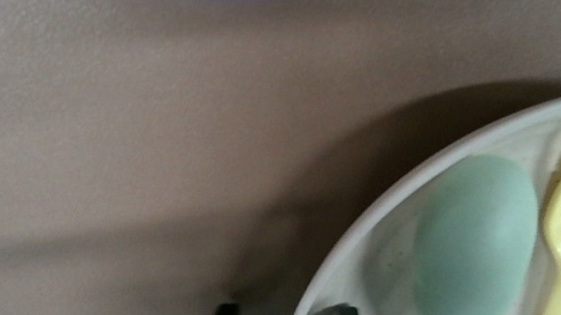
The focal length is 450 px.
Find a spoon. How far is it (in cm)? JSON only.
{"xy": [476, 231], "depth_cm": 12.1}
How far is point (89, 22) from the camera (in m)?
0.111
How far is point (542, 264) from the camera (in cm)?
15.9
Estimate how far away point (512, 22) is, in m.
0.123
